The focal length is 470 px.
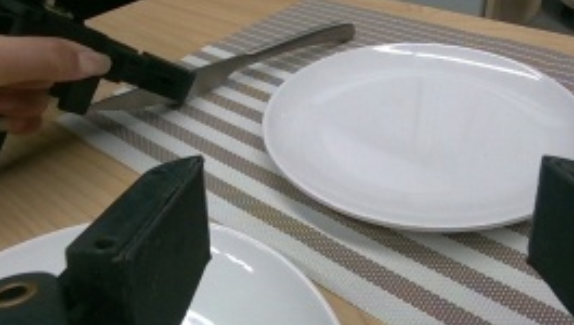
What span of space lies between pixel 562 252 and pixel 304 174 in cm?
18.5

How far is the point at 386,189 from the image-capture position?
10.26 inches

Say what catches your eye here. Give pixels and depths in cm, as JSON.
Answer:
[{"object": "knife", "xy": [241, 61], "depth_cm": 38.4}]

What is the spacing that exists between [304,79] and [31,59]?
0.169 m

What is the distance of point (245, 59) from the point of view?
1.268 ft

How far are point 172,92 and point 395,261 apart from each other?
20.1cm

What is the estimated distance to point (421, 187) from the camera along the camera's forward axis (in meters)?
0.259

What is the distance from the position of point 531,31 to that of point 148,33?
0.367 m

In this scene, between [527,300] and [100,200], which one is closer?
[527,300]

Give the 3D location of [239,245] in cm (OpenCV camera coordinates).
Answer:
(-2.1, 3.7, 21.4)

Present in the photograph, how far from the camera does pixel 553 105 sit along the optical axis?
291 mm

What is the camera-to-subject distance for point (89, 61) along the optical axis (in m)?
0.272

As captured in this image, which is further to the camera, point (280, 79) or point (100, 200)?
point (280, 79)

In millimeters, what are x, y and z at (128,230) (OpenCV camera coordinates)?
(-23, 10, 72)

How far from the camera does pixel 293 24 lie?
0.463m

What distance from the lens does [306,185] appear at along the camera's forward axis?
24.9 cm

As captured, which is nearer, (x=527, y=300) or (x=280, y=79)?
(x=527, y=300)

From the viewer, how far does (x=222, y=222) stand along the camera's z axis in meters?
0.260
